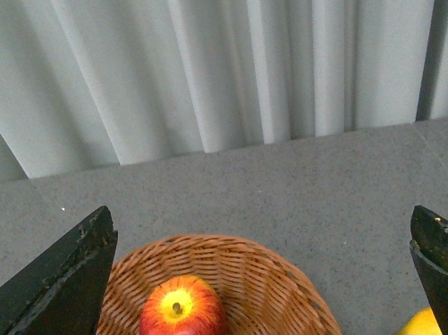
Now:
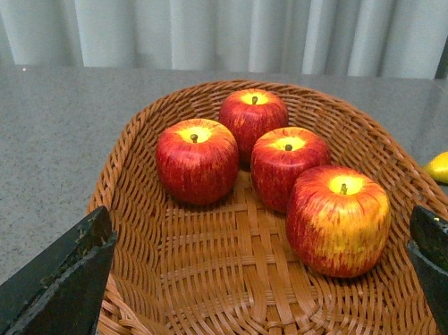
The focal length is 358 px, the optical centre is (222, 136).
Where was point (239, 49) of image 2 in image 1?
[190, 126]
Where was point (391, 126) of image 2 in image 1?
[364, 231]
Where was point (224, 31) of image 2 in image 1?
[168, 110]
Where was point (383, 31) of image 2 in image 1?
[346, 83]
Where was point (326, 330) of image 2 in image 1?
out of view
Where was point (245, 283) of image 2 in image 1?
out of view
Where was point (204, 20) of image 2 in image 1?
[141, 111]
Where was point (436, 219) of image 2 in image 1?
on the gripper
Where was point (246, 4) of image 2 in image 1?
[184, 83]
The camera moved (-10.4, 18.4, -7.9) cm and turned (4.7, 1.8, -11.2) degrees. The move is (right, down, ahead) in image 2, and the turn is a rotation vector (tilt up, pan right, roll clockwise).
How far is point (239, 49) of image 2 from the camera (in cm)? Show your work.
In image 1: (190, 126)
Lens distortion: small
Corrected for the turn = (190, 126) rotated by (-4.7, -1.8, 11.2) degrees = (178, 148)
Disparity in y = 148 − 49 = 99 px
Pixels from centre = 148 − 136 = 12 px
Depth = (focal length × move down − pixels from centre × move ahead) ÷ disparity = (358 × 18.4 − 12 × (-7.9)) ÷ 99 = (6587.2 − (-94.8)) ÷ 99 = 6682 ÷ 99 = 67.5 cm
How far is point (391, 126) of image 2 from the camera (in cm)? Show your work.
In image 1: (364, 231)
Lens distortion: small
Corrected for the turn = (364, 231) rotated by (-4.7, -1.8, 11.2) degrees = (331, 287)
Disparity in y = 287 − 126 = 161 px
Pixels from centre = 287 − 136 = 151 px
Depth = (focal length × move down − pixels from centre × move ahead) ÷ disparity = (358 × 18.4 − 151 × (-7.9)) ÷ 161 = (6587.2 − (-1192.9)) ÷ 161 = 7780.1 ÷ 161 = 48.3 cm
